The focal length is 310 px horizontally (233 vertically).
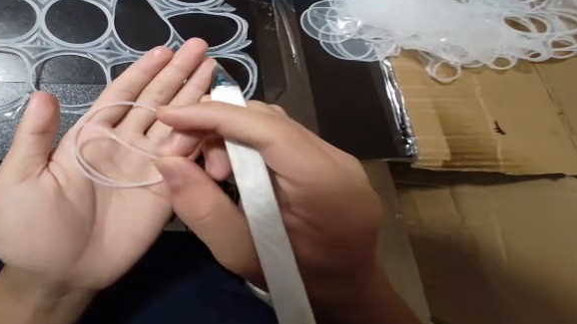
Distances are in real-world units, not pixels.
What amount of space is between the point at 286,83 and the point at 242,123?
0.195m

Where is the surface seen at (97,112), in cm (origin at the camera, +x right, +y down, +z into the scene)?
(-9.5, -2.7, 14.6)

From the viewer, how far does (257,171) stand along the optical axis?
137 mm

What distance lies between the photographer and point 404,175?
555 millimetres

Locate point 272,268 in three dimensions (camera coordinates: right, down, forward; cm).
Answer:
(-0.9, 5.1, 14.8)

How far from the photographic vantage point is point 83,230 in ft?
0.486

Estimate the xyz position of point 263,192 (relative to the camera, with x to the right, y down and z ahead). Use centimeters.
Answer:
(-1.0, 1.6, 14.0)

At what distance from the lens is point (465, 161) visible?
1.225ft

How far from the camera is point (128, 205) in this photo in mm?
167

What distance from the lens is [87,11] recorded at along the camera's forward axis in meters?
0.196

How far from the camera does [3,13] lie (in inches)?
6.35

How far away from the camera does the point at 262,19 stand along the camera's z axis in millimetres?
280

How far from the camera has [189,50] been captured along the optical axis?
15.6cm
